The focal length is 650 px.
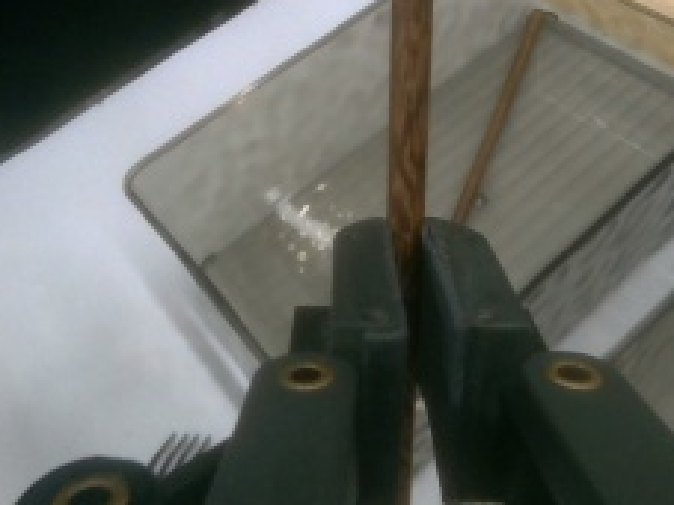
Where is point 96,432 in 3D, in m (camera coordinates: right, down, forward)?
(-0.108, 0.081, 0.295)

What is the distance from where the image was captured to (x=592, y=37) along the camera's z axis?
0.357 m

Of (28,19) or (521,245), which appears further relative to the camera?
(28,19)

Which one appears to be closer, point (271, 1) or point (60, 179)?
point (60, 179)

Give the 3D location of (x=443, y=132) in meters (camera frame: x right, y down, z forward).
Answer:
(0.058, -0.065, 0.344)

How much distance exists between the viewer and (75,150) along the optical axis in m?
0.397

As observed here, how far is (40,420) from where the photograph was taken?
304 millimetres

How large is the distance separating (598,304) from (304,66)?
0.167m

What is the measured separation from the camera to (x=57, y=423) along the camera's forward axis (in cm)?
30.2

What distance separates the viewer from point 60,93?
42.20 inches

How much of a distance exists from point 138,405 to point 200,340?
4.0 cm

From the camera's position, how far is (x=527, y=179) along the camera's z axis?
1.038ft

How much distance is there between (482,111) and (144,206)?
18.8 centimetres

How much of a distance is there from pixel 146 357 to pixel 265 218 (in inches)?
3.55

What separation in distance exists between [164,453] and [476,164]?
7.80 inches

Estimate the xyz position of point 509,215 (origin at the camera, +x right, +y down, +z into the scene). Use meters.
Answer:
(0.083, -0.018, 0.307)

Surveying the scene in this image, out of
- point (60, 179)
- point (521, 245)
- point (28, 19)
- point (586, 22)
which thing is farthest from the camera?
point (28, 19)

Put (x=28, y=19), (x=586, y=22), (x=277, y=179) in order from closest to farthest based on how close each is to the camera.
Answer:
1. (x=277, y=179)
2. (x=586, y=22)
3. (x=28, y=19)

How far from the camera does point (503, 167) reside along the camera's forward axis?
0.323 m

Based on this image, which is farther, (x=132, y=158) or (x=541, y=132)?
(x=132, y=158)

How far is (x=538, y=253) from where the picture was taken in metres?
0.294

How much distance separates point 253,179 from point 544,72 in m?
0.171

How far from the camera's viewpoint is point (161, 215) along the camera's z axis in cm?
29.1
